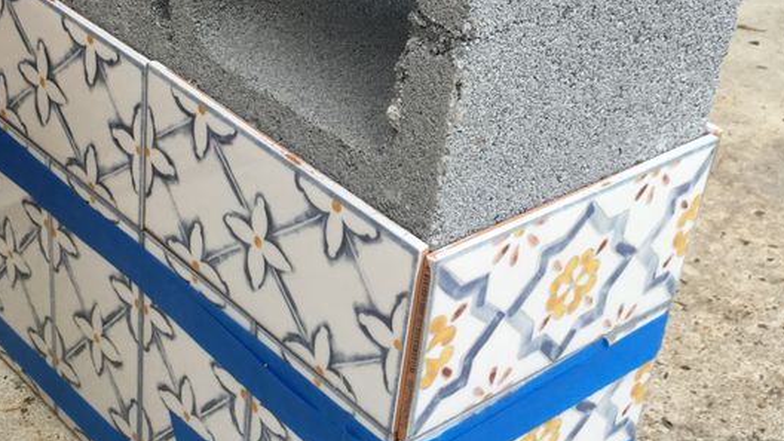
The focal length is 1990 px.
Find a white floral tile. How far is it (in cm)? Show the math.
Location: (281, 248)
Endpoints: (147, 79), (397, 391)
Span in the image = sqrt((397 - 147)^2 + (391 - 79)^2) = 400 px
Actual span ≈ 17.5 cm
Depth = focal length * actual span / span in the image = 1990 * 17.5 / 400 = 87.1 cm
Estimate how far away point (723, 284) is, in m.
1.287
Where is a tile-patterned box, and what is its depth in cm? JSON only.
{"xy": [311, 348], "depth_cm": 87.6}
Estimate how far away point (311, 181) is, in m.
0.846
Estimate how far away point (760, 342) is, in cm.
123.1
